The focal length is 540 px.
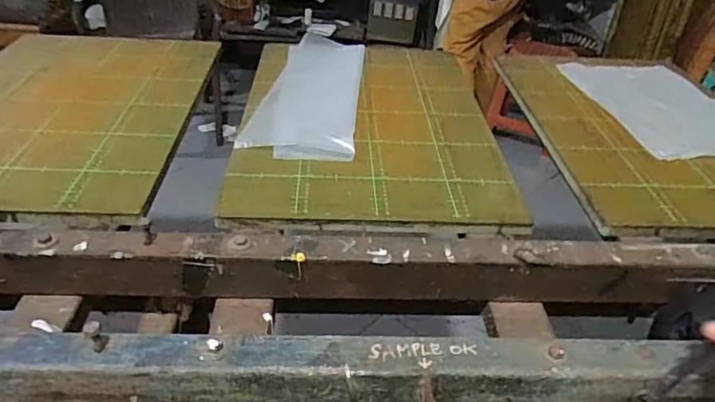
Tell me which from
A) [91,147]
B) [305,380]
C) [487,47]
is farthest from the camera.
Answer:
[487,47]

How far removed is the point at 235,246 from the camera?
54.6 cm

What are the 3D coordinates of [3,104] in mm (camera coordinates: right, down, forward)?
(-563, -153, 859)

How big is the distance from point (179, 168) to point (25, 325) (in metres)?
1.778

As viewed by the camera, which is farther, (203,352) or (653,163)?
(653,163)

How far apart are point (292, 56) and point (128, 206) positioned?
51.2 centimetres

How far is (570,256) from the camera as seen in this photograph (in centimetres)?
56.2

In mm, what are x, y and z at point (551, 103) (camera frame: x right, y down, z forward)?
(345, -173, 957)

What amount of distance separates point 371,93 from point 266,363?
2.022 ft

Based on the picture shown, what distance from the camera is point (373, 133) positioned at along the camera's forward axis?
2.753 feet

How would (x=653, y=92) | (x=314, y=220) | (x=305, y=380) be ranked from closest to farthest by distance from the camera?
1. (x=305, y=380)
2. (x=314, y=220)
3. (x=653, y=92)

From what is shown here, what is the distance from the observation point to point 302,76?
0.963 metres

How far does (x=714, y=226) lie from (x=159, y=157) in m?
0.738

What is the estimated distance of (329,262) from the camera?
546 millimetres

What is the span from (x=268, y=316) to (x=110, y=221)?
25.0cm

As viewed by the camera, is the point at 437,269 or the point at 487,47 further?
the point at 487,47

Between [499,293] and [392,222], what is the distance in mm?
162

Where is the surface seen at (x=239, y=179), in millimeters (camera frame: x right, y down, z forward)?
(-157, -28, 719)

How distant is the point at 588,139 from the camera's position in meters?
0.859

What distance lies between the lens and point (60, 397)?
1.430ft

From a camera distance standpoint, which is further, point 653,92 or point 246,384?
point 653,92

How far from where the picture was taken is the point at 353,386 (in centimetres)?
43.7

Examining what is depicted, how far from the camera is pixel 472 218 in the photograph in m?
0.672
